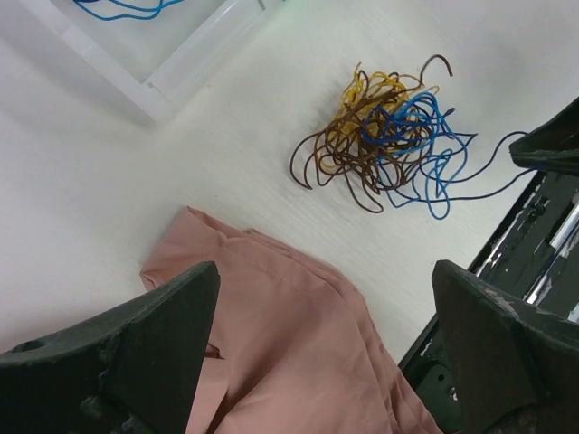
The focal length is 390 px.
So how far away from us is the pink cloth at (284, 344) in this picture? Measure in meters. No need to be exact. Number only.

0.31

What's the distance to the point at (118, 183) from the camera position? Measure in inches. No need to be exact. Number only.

12

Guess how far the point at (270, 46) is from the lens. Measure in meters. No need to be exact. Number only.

0.30

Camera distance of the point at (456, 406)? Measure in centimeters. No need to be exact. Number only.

34

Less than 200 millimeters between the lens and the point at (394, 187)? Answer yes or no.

No.

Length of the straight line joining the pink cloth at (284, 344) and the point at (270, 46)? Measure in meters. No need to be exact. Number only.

0.23

